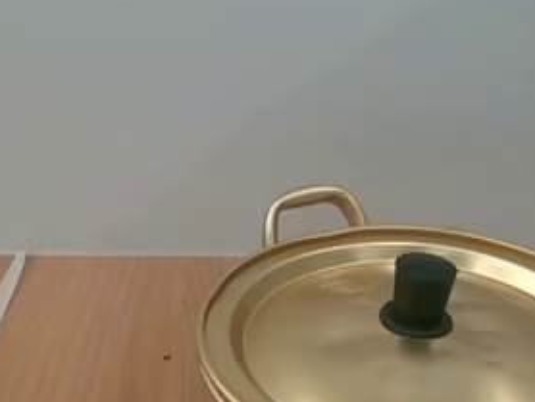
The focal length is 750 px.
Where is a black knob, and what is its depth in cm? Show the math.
Location: (414, 314)
Endpoints: (411, 338), (432, 254)
Span in the image = √((432 − 411)² + (338 − 254)²) = 87 px
Actual span ≈ 3.2 cm
Distance from the camera = focal length × actual span / span in the image = 750 × 3.2 / 87 = 27.6 cm
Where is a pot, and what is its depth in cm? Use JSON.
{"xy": [430, 391], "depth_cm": 25.2}
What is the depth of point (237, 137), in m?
0.455
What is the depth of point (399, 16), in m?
0.418
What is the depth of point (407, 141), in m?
0.456
